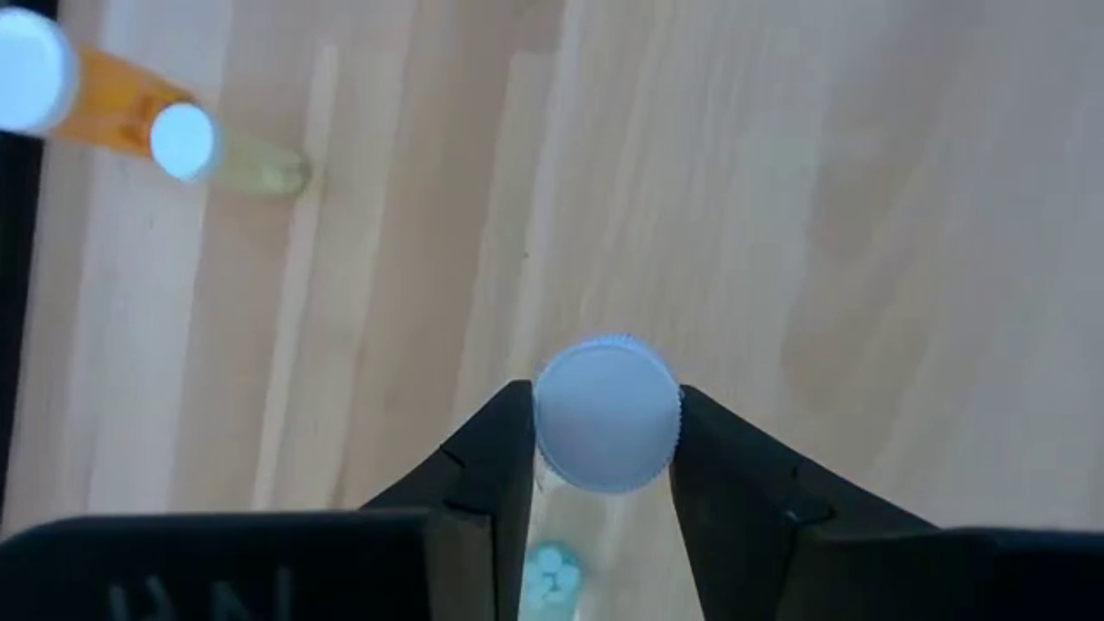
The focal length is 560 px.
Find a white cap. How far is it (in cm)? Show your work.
Position in the image: (608, 394)
Opposite edges: (607, 337), (607, 492)
Span in pixels = 492 - 337 = 155 px
Actual span ~ 2.6 cm
Distance = focal length * actual span / span in pixels = 560 * 2.6 / 155 = 9.4 cm
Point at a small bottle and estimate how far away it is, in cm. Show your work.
Position in the image: (204, 152)
Opposite edges: (153, 127), (294, 192)
Span in pixels = sqrt((294 - 153)**2 + (192 - 127)**2) = 155 px
Actual span ~ 6.0 cm
Distance = focal length * actual span / span in pixels = 560 * 6.0 / 155 = 21.7 cm
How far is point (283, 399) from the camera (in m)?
0.266
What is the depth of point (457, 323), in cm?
24.8
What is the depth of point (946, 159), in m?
0.171
